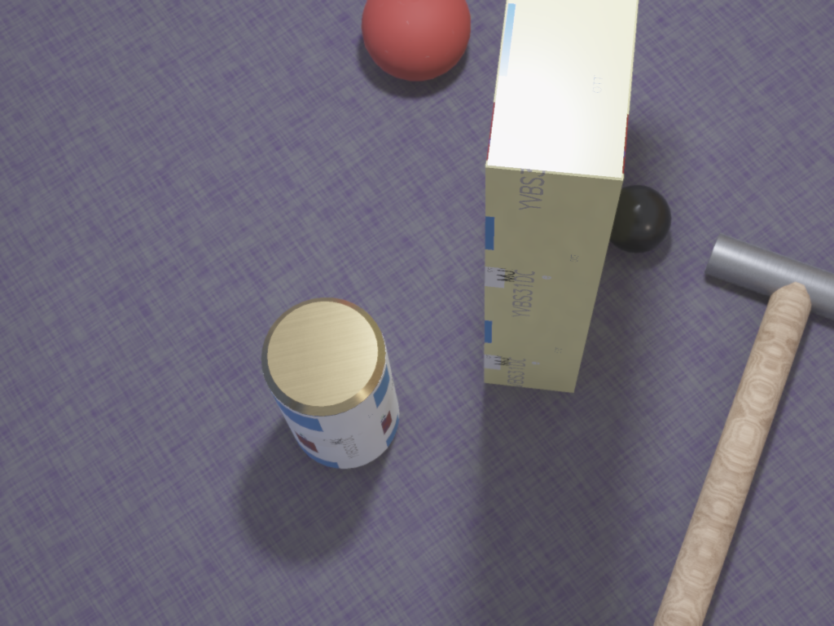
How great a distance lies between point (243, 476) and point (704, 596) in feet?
0.915

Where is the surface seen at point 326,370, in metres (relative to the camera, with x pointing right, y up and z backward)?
(-0.047, -0.030, -0.648)

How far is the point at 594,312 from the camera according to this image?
78.2 centimetres

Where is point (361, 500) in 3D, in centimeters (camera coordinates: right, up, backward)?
(-3.3, -11.3, -74.6)

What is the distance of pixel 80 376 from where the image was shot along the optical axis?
2.570ft

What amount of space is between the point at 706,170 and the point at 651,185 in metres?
0.037

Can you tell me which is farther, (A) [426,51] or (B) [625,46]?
(A) [426,51]

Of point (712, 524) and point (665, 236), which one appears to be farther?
point (665, 236)

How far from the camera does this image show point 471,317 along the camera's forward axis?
78.5cm

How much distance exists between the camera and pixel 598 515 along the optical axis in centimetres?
73.6

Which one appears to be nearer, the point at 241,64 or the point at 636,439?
the point at 636,439

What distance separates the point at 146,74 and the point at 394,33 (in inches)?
7.31

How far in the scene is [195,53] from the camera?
0.864 metres

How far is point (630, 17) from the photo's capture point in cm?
52.3

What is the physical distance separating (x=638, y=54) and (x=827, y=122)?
132 mm

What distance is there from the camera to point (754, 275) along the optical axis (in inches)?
29.96

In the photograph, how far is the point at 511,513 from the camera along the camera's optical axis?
2.425ft

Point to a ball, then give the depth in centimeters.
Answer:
[640, 219], 75.9 centimeters
